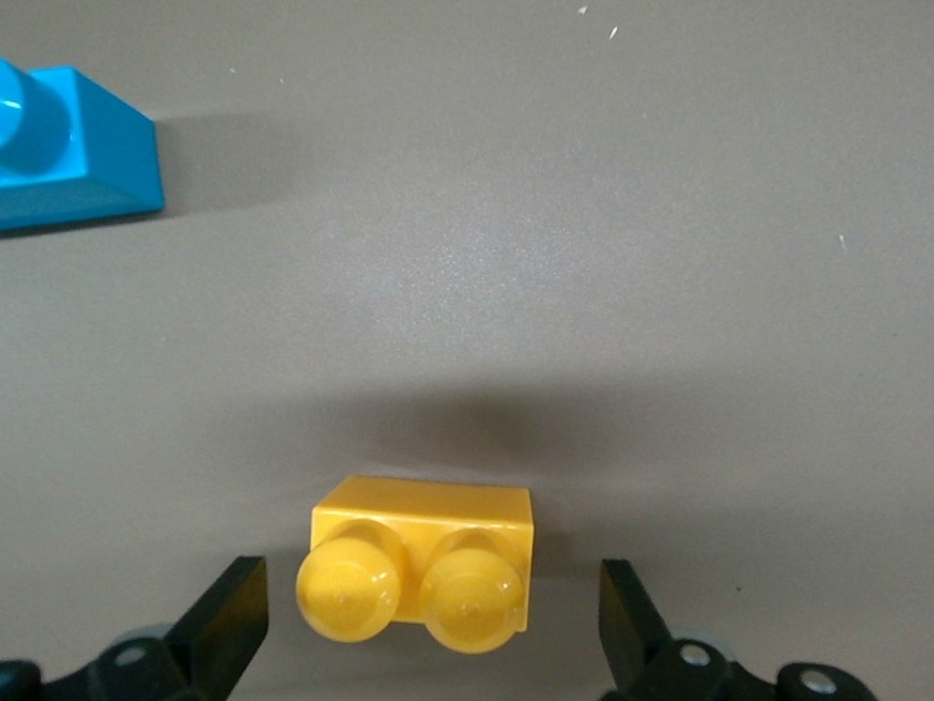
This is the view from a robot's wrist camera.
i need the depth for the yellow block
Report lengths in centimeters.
16.8
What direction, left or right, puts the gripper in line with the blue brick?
left
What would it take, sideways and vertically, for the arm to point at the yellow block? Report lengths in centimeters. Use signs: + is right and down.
[-0.5, -0.1]
